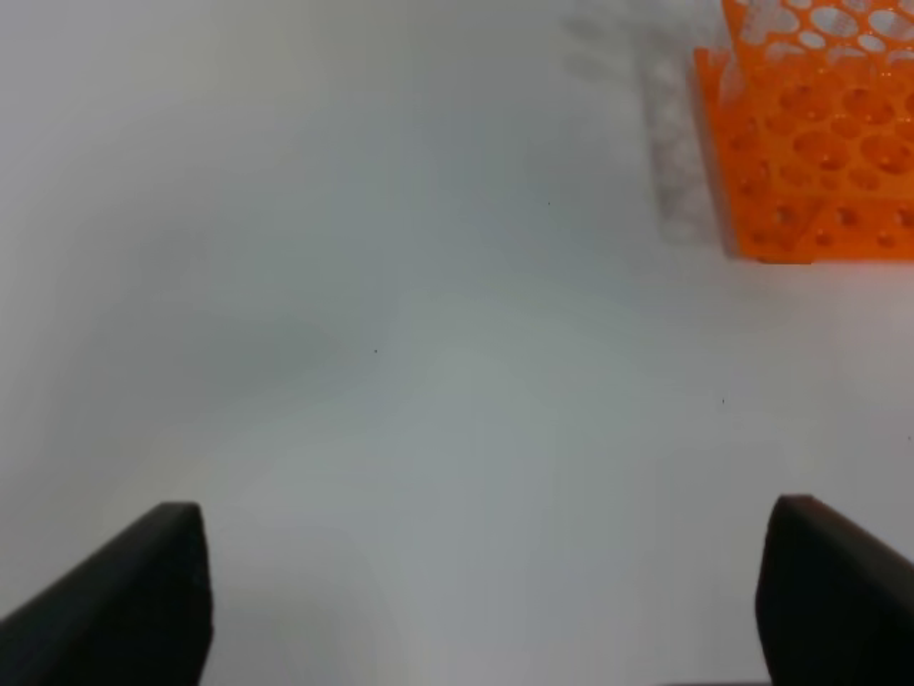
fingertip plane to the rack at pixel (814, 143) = 34.9 centimetres
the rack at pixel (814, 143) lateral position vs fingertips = right: 17.7 centimetres
